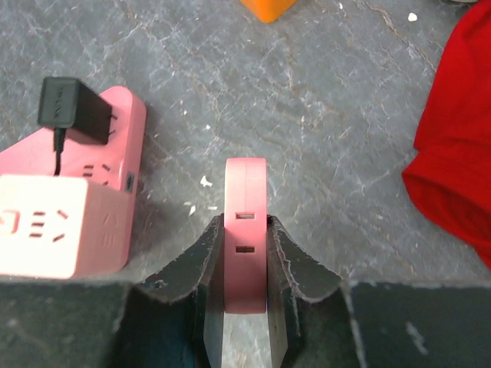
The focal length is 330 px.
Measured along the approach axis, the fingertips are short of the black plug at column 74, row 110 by 9 cm.
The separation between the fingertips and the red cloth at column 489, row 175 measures 14 cm.
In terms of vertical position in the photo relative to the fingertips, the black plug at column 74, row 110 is further up.
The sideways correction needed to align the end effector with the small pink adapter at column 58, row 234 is 11 cm to the left.
